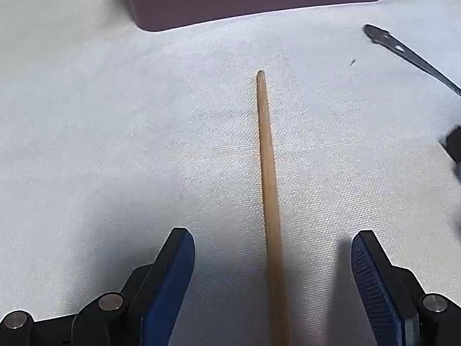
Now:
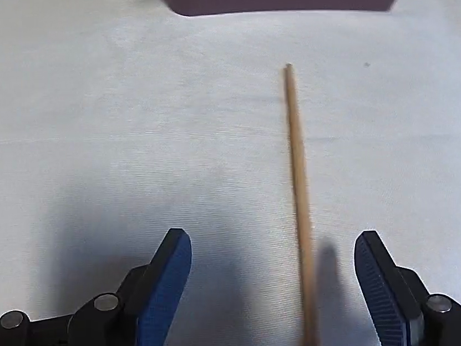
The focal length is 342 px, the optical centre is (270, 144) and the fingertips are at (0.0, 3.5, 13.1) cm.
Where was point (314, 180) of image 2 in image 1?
[288, 199]
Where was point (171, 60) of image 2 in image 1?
[135, 81]
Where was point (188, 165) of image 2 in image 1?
[150, 194]
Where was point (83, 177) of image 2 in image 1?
[52, 213]
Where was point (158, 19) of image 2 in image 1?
[124, 39]
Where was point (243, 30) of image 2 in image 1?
[211, 39]
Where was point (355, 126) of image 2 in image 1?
[337, 134]
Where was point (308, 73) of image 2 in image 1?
[283, 78]
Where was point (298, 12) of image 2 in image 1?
[275, 13]
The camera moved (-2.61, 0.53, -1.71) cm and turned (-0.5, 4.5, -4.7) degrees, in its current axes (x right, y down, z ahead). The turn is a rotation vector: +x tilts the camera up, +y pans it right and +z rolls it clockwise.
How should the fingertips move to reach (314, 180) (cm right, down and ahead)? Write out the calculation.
Match in image 1: (288, 199)
Lens distortion: small
With the camera's turn undone = (288, 199) rotated by (0.5, -4.5, 4.7) degrees = (257, 196)
Shift in x = 257 − 314 = -57 px
Pixels from centre = 257 − 270 = -13 px
Depth = (focal length × move right − pixels from centre × move ahead) / shift = (342 × (-2.61) − (-13) × (-1.71)) / (-57) = (-892.62 − 22.23) / (-57) = -914.85 / (-57) = 16.1 cm
Right of the camera = (x − centre x) × depth / focal length = (314 − 270) × 16.1 / 342 = 2.1 cm
Down from the camera = (y − centre y) × depth / focal length = (180 − 144) × 16.1 / 342 = 1.7 cm
From the fingertips = (right, down, depth) − fingertips = (2.1, 1.7, 16.1) − (0.0, 3.5, 13.1) = (2.1, -1.8, 3.0) cm
Would the fingertips close on that exact spot? no
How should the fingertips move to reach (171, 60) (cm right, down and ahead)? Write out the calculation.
Match in image 1: (135, 81)
Lens distortion: large, but it mostly cancels out here
With the camera's turn undone = (135, 81) rotated by (0.5, -4.5, 4.7) degrees = (109, 63)
Shift in x = 109 − 171 = -62 px
Pixels from centre = 109 − 270 = -161 px
Depth = (focal length × move right − pixels from centre × move ahead) / shift = (342 × (-2.61) − (-161) × (-1.71)) / (-62) = (-892.62 − 275.31) / (-62) = -1167.93 / (-62) = 18.8 cm
Right of the camera ≈ -5.8 cm
Down from the camera ≈ -4.9 cm
From the fingertips = (right, down, depth) − fingertips = (-5.8, -4.9, 18.8) − (0.0, 3.5, 13.1) = (-5.8, -8.4, 5.7) cm
Would the fingertips close on that exact spot? no
